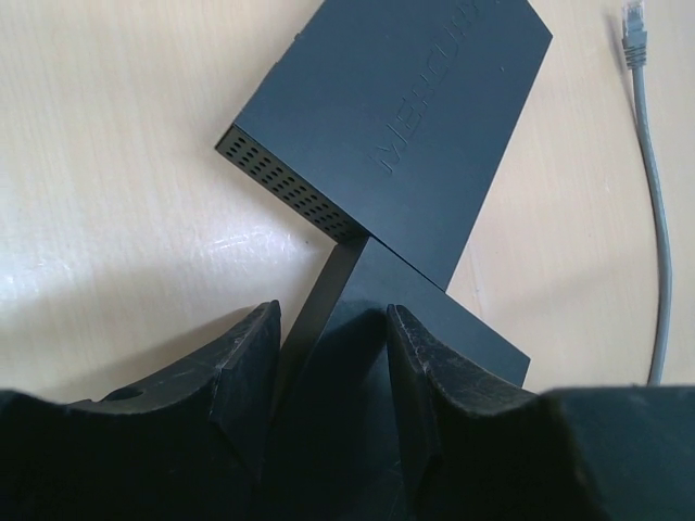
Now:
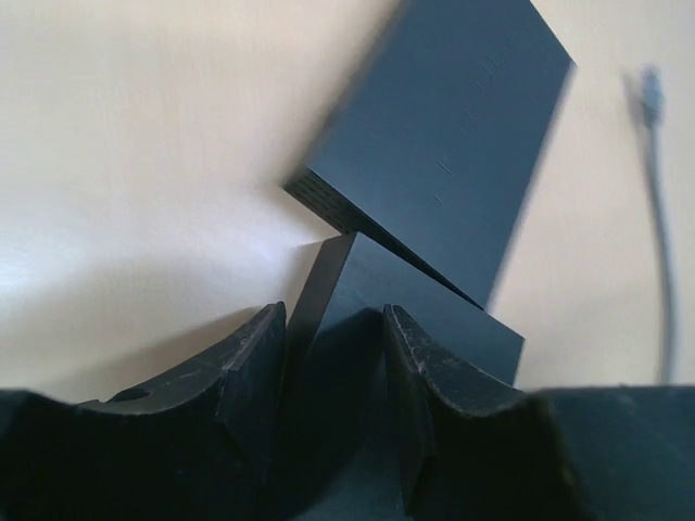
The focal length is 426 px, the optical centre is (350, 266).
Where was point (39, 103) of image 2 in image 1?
out of view
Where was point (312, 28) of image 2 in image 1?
out of view
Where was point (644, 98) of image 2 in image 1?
[627, 37]
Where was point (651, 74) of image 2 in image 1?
[633, 11]
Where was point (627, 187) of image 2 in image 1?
[612, 131]
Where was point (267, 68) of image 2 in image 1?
[205, 16]
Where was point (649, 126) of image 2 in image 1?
[633, 67]
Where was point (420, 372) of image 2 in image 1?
on the gripper
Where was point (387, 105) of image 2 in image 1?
[334, 45]
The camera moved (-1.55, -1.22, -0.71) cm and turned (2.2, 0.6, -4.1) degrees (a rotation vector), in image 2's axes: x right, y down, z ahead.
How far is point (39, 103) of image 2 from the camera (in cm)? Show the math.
Match in image 1: out of view, so can't triangulate
Depth by eye: about 12.0 cm
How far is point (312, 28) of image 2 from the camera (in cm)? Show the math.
Match in image 1: out of view, so can't triangulate
Depth by eye: about 17.1 cm
